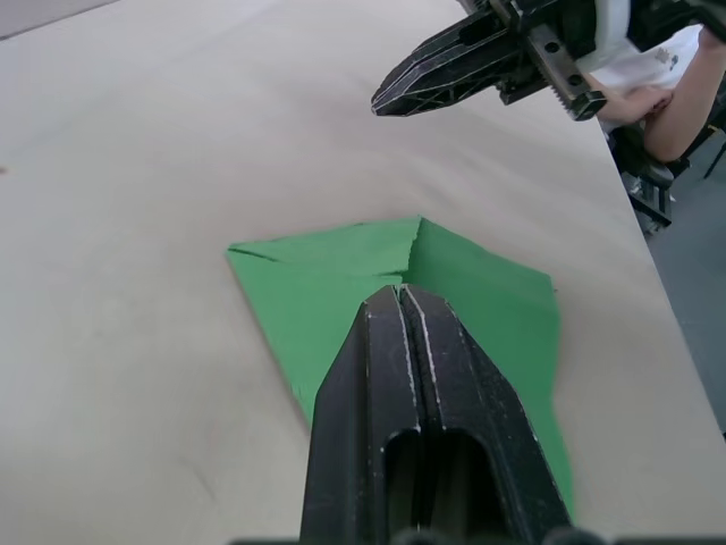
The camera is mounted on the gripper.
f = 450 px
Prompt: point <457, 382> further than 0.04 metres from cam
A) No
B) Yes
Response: B) Yes

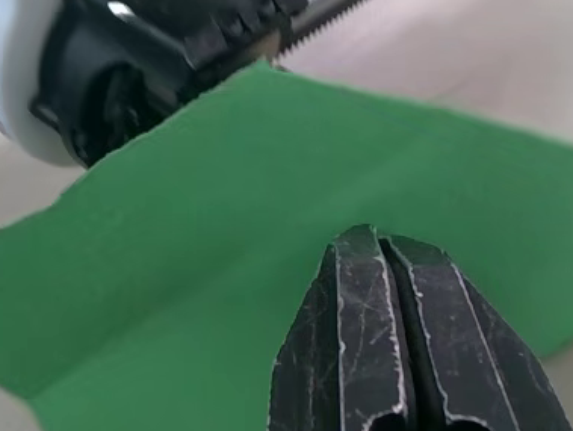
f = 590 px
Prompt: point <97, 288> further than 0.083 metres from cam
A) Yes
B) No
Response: A) Yes

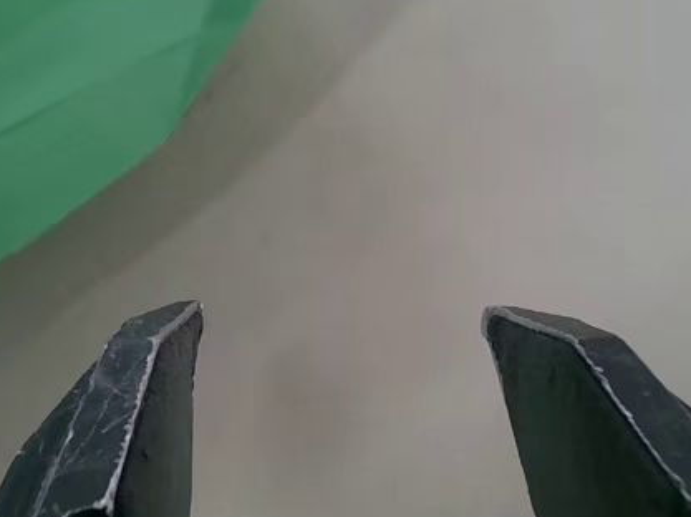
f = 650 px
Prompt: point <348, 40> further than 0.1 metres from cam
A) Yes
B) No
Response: A) Yes

